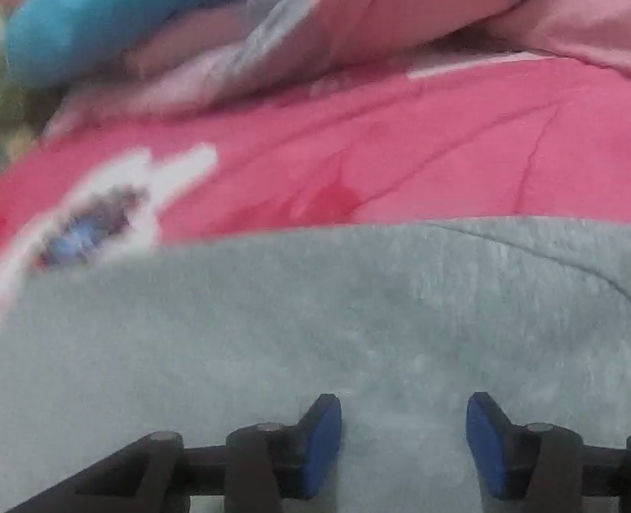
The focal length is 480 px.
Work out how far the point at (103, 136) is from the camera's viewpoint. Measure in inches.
Approx. 23 in

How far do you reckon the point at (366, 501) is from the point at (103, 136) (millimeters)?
Approx. 574 mm

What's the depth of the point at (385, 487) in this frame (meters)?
Approx. 0.14 m

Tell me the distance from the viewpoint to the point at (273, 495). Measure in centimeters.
Approx. 7 cm

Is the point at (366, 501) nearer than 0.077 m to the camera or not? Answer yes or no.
No

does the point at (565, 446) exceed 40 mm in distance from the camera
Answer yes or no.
Yes

